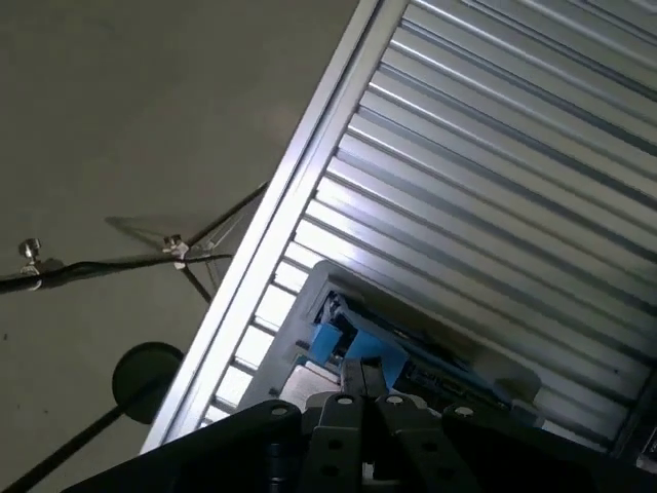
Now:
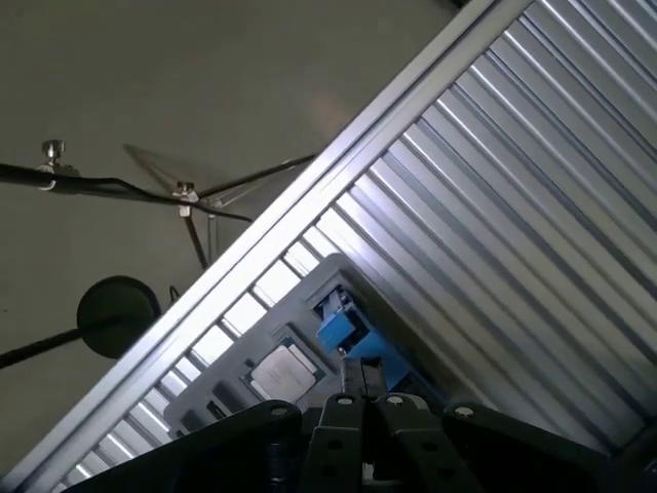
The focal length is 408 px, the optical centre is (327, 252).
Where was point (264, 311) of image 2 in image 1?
[271, 338]
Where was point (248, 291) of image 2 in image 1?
[251, 323]
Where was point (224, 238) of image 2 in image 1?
hidden
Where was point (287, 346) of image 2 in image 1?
[303, 364]
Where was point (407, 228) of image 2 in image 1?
[384, 216]
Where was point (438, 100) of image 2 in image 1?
[371, 83]
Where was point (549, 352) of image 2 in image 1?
[560, 290]
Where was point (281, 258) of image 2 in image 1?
[272, 282]
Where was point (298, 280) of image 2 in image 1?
[294, 298]
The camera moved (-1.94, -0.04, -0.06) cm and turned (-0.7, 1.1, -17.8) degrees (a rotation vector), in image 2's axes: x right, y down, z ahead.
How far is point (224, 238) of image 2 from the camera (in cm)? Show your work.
In image 1: hidden, so can't triangulate
Depth by eye ≈ 113.9 cm
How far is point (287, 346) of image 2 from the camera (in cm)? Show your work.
In image 1: (303, 364)
Lens distortion: small
Without the rotation = (303, 364) rotated by (0.7, -1.1, 17.8) degrees = (263, 345)
Disparity in x = 263 - 287 = -24 px
Pixels from centre = 263 - 327 = -64 px
Depth = (focal length · move right - pixels from centre · move ahead) / disparity = (408 · (-1.94) - (-64) · (-0.06)) / (-24) = (-791.52 - 3.84) / (-24) = -795.36 / (-24) = 33.1 cm
